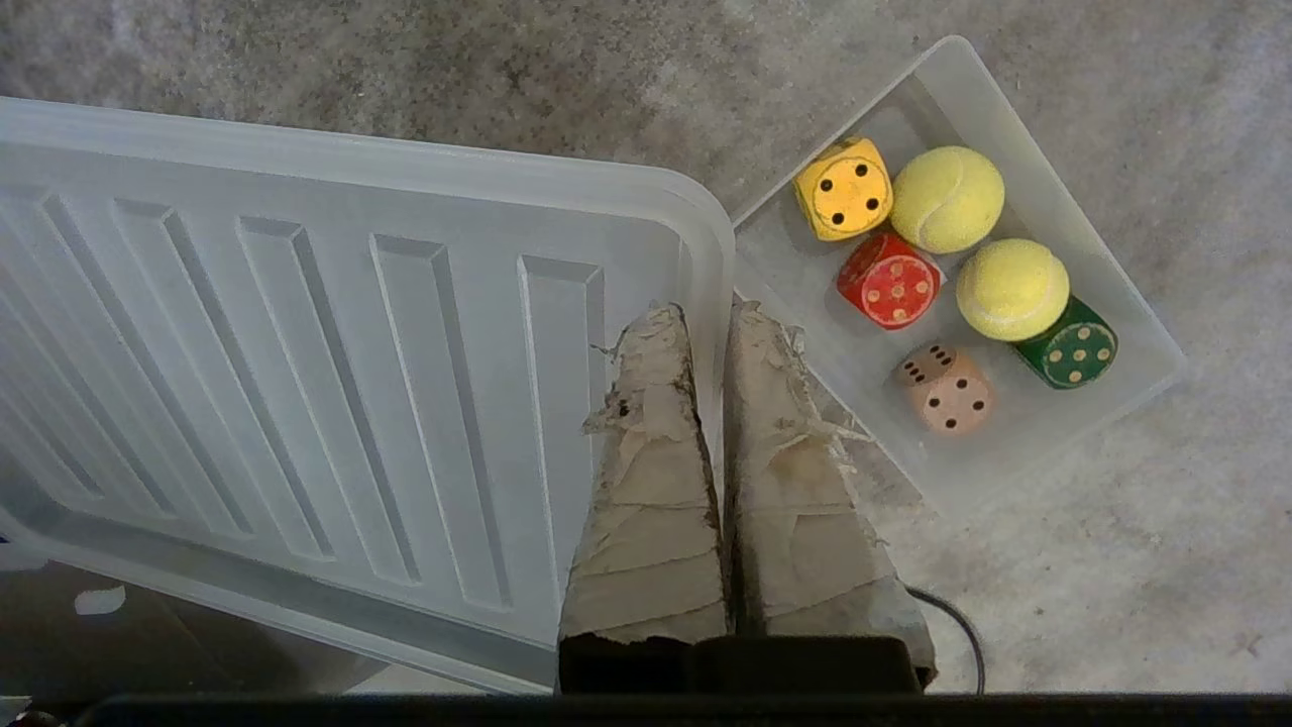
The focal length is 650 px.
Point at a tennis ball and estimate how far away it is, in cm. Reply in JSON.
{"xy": [949, 188], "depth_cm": 36.9}
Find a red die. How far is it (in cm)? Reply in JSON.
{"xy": [890, 281], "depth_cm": 39.7}
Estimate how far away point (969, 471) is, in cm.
50.0
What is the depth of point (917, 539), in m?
0.531
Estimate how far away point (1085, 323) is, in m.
0.406
